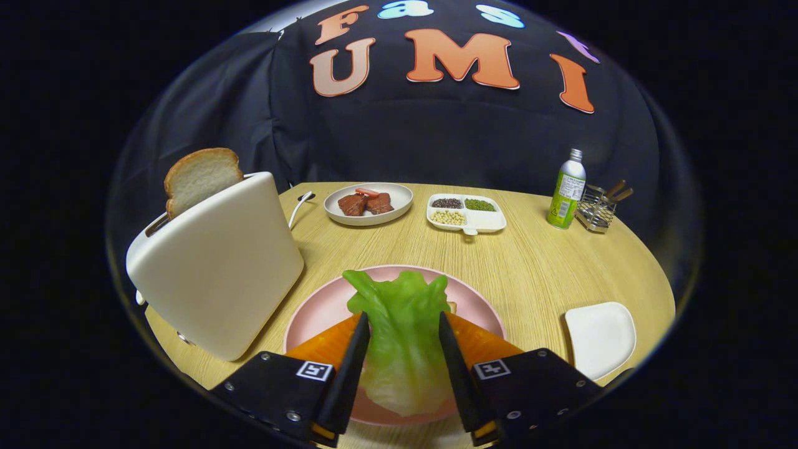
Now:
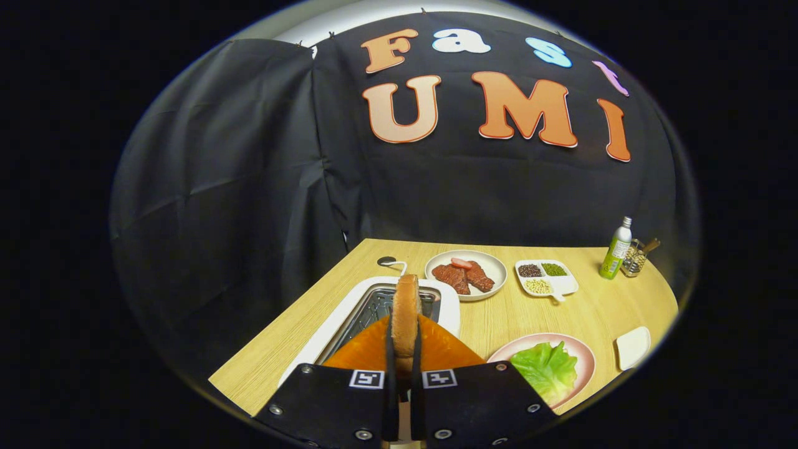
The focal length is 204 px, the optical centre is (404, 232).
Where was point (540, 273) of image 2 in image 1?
[459, 206]
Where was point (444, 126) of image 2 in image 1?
[375, 77]
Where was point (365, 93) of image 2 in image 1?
[311, 60]
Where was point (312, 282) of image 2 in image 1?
hidden
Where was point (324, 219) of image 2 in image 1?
[272, 172]
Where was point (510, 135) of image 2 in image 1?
[440, 78]
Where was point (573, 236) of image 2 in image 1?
[523, 182]
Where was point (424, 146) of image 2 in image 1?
[358, 96]
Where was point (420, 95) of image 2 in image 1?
[355, 54]
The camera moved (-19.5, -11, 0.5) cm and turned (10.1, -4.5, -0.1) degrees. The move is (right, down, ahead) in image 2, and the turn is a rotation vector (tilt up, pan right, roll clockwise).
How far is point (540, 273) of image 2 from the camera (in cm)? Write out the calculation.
Match in image 1: (459, 206)
Lens distortion: too large to triangulate
Depth by eye ≈ 44.1 cm
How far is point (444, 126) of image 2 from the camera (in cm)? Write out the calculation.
Match in image 1: (375, 77)
Lens distortion: too large to triangulate
Depth by eye ≈ 61.6 cm
